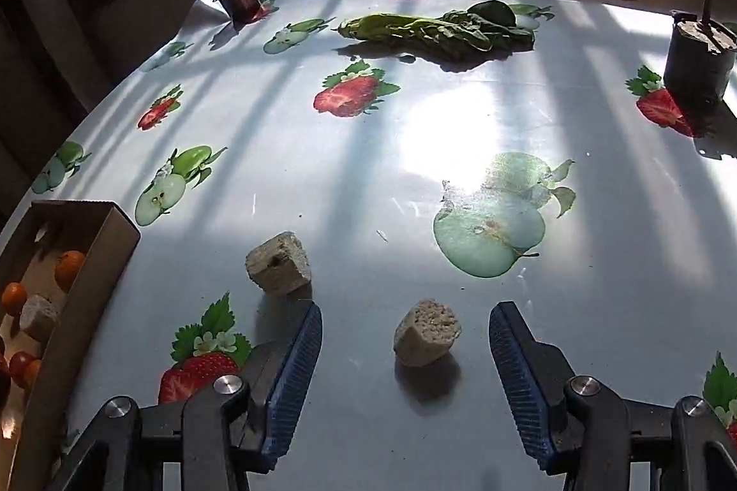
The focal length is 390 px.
- the round beige chunk at (428, 331) - width: 2.2 cm
- estimated depth of the round beige chunk at (428, 331): 14.9 cm
